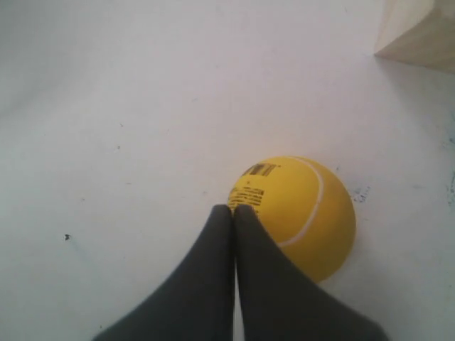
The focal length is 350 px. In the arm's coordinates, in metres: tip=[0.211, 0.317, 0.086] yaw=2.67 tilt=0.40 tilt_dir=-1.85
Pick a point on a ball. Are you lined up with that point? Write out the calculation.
Ball: at (311, 226)
Spot straight below the gripper: (233, 217)
Offset right in the image ≈ 0.033 m
Offset up in the image ≈ 0.006 m, ignoring height (the point only appears below the landing spot because of the viewpoint)
Image right, in the arm's axes = (cos(yaw), sin(yaw)) = (cos(2.67), sin(2.67)) = (-0.891, 0.454)
Image up, in the arm's axes = (-sin(yaw), cos(yaw)) = (-0.454, -0.891)
Move = offset right * image right + offset up * image up = 0.033 * (-0.891, 0.454) + 0.006 * (-0.454, -0.891) = (-0.032, 0.010) m
Goal = tip + move = (0.211, 0.317) + (-0.032, 0.010) = (0.179, 0.327) m
Length of the move = sqrt((-0.032)^2 + 0.010^2) = 0.034 m
Lined up (within 0.02 m)? 0.034 >= 0.02, so no
